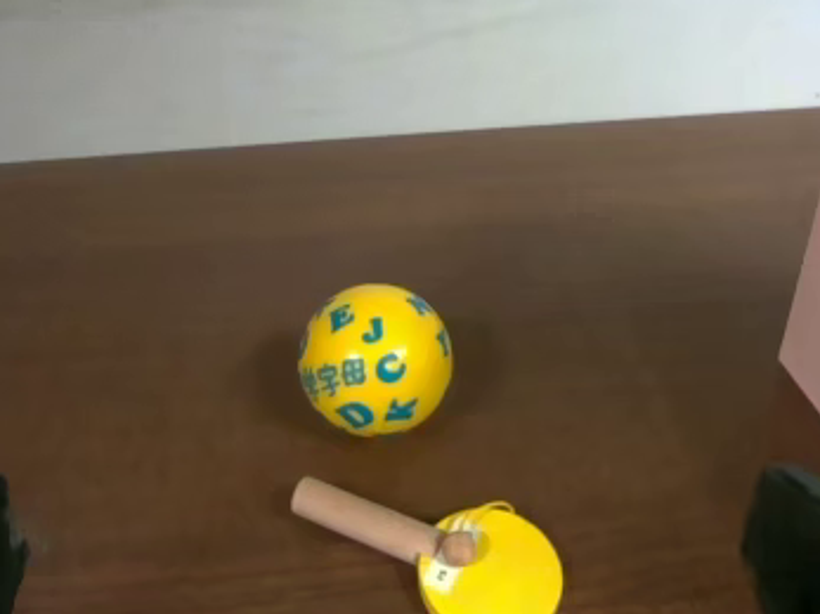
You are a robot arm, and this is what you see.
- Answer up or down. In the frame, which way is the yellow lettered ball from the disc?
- up
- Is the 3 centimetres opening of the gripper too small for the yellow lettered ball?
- yes
